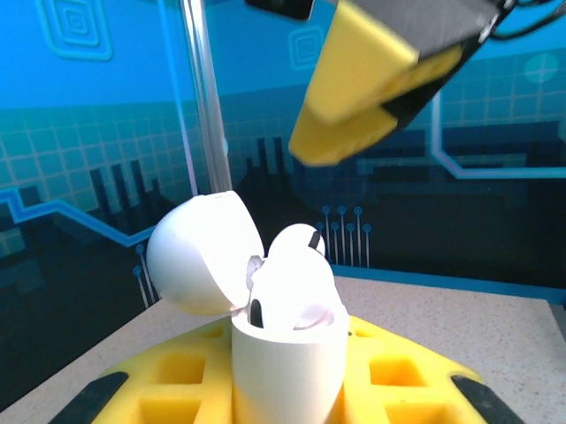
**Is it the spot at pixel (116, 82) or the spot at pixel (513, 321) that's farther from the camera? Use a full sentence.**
From the camera's viewpoint, the farther of the spot at pixel (116, 82) and the spot at pixel (513, 321) is the spot at pixel (116, 82).

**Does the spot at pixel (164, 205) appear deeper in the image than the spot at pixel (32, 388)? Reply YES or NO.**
YES

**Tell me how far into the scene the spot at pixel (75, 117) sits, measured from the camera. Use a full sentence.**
Judging by eye, the spot at pixel (75, 117) is 22.1 in from the camera.

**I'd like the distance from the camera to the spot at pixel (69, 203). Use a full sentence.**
The range from the camera to the spot at pixel (69, 203) is 22.0 in.

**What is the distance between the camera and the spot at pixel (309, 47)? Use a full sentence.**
The spot at pixel (309, 47) lies at roughly 27.3 in from the camera.

